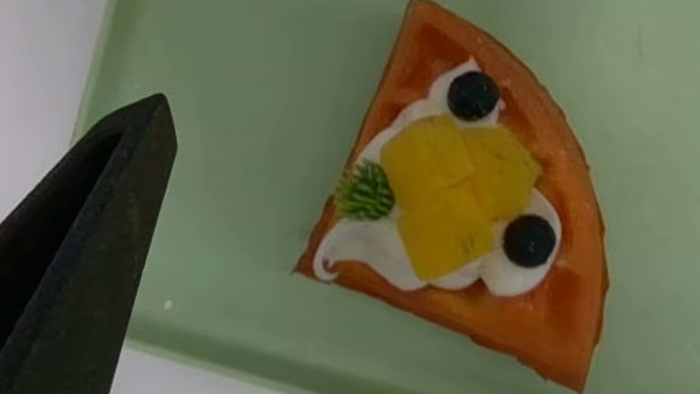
How far does the camera sit from pixel column 229, row 241? -> ~27.8 centimeters
What distance separates the waffle slice near column 468, row 203 from the camera? -> ~21.2 centimeters
Which of these two is further from the camera: pixel column 105, row 281, pixel column 687, row 291? -> Pixel column 687, row 291
Say whether pixel column 589, row 317 sits closer to the lens than pixel column 8, row 184 does. Return a boolean. -> True
